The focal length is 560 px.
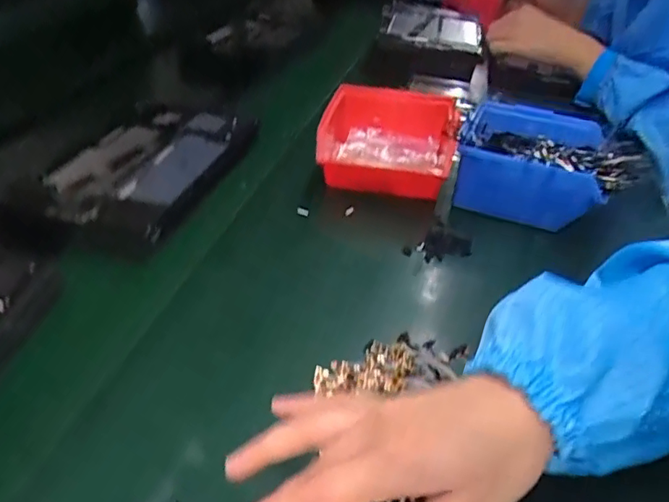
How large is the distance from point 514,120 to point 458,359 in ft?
0.969

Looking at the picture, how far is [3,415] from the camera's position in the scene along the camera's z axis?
1.073 feet

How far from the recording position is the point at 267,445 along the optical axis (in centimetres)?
26.9

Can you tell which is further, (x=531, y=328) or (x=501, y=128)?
(x=501, y=128)

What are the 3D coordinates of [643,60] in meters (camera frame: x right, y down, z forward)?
(0.395, -0.244, 0.715)

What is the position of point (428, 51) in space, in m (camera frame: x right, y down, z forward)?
(0.137, -0.291, 0.816)

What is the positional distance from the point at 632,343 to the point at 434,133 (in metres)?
0.399

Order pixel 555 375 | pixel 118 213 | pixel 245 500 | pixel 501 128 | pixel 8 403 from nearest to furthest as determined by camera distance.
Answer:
pixel 555 375 < pixel 245 500 < pixel 8 403 < pixel 118 213 < pixel 501 128

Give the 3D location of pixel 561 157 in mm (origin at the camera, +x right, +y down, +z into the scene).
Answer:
(207, -86, 510)

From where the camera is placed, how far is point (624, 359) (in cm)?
25.4

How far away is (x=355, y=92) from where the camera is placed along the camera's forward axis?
2.015 ft

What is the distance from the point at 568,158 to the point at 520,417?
0.344 m

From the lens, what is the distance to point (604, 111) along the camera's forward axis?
0.671 m

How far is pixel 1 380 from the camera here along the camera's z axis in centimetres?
34.1

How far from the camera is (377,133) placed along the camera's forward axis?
62.1cm

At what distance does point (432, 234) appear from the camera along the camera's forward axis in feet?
1.672

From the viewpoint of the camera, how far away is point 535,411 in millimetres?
247

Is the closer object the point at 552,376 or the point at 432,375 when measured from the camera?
the point at 552,376

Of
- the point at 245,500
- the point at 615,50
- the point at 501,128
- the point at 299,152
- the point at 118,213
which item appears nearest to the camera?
the point at 245,500

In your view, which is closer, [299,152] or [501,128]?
[299,152]

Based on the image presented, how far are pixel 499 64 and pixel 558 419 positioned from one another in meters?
0.722

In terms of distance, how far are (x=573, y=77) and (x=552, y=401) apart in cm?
68.1

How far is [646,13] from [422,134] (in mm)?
340
